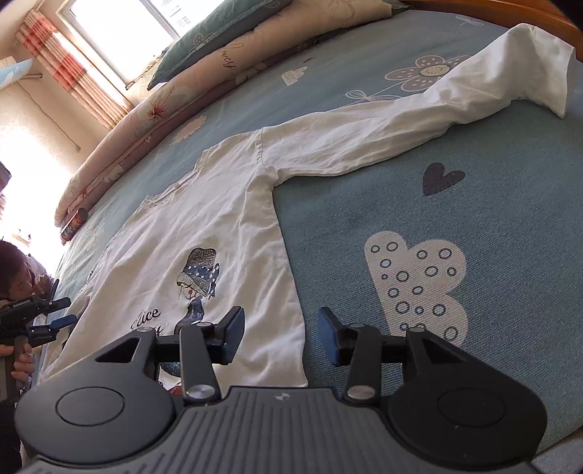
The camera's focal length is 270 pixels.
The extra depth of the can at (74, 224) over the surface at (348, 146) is 72.9 centimeters.
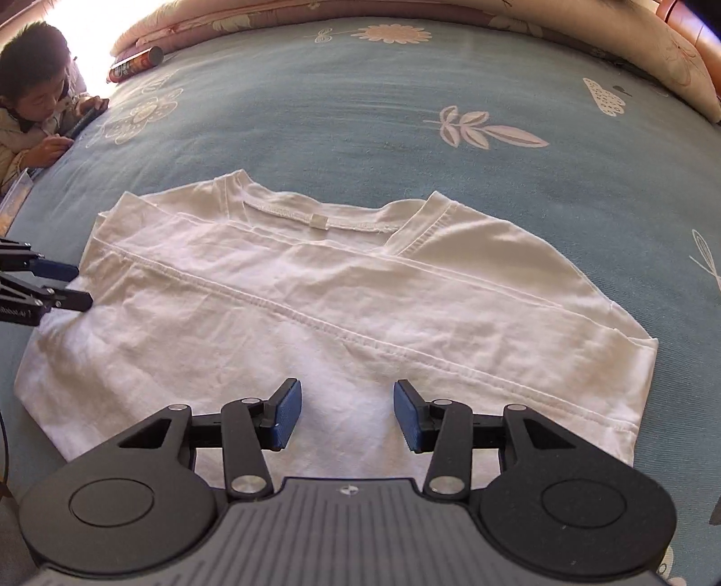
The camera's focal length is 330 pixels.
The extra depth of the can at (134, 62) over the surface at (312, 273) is 38.4 centimeters.
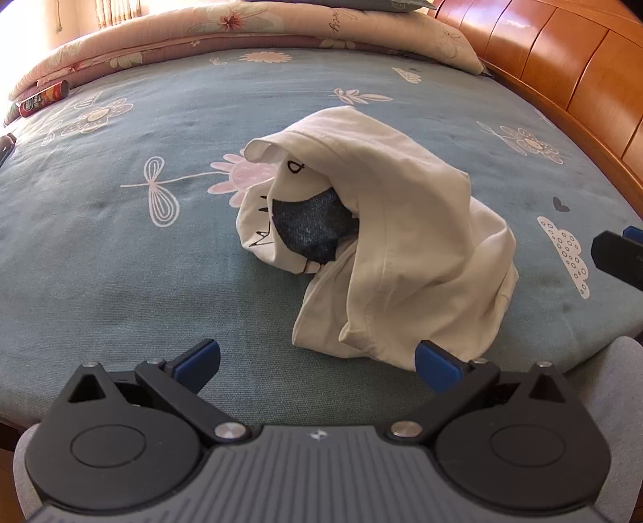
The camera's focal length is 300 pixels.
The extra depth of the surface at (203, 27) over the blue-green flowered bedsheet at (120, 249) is 40.7 centimeters.
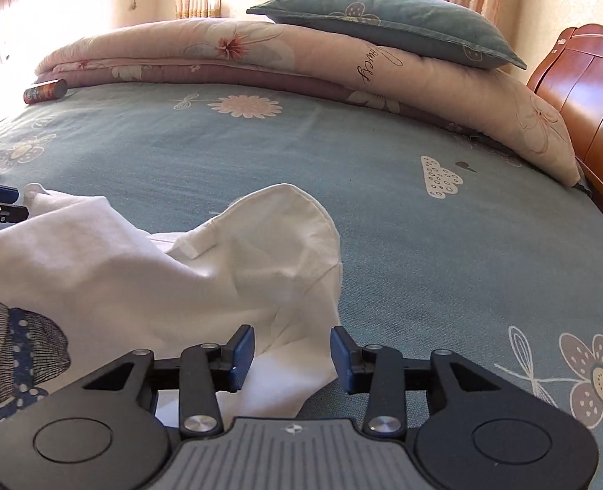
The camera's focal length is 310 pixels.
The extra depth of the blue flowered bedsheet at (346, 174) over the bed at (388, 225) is 7.3 centimeters.
